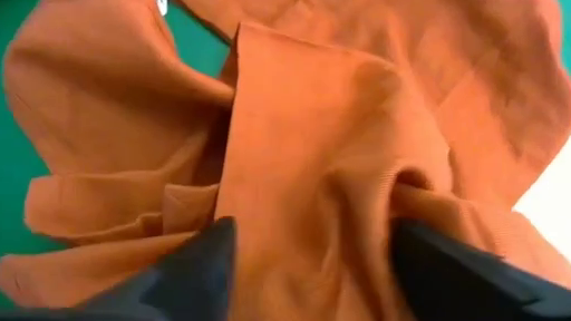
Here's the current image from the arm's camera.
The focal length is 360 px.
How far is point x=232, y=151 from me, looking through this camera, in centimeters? 12.3 centimeters.
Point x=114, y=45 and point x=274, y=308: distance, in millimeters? 104 millimeters.
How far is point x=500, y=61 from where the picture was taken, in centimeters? 21.8 centimeters.
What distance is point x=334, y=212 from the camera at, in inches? 4.2 inches.
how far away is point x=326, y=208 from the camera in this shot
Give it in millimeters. 109 millimeters.
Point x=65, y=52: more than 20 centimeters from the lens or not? No.
